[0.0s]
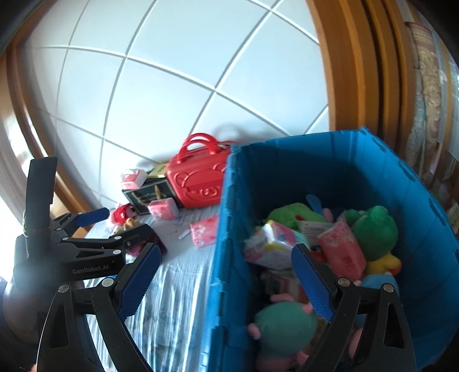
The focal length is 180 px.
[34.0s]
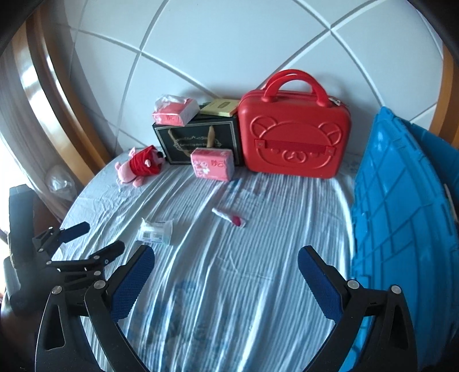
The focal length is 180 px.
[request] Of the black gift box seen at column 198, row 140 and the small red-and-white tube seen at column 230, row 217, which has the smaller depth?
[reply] small red-and-white tube
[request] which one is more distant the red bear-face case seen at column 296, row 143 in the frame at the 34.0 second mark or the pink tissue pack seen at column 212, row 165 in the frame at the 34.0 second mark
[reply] pink tissue pack
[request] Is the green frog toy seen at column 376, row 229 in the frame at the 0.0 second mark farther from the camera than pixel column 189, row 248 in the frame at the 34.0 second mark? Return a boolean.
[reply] False
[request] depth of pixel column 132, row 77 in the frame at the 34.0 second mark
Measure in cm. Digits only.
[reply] 48.7
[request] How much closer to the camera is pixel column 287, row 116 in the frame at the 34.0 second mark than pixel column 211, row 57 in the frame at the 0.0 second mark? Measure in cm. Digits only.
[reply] 14.9
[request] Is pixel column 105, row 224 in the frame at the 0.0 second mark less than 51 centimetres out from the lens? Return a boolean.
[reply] False
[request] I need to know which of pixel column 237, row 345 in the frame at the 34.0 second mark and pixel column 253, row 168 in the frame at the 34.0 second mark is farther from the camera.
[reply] pixel column 253, row 168 in the frame at the 34.0 second mark
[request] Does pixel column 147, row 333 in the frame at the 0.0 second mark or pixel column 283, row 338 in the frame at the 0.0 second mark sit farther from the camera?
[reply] pixel column 147, row 333 in the frame at the 0.0 second mark
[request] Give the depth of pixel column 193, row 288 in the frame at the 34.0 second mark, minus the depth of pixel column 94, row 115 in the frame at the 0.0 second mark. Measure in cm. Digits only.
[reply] -26.4
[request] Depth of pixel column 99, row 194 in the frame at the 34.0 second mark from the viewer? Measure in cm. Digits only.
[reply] 62.4
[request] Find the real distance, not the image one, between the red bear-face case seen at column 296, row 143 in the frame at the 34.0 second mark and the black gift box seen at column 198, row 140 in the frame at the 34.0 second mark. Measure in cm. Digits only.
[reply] 28.8
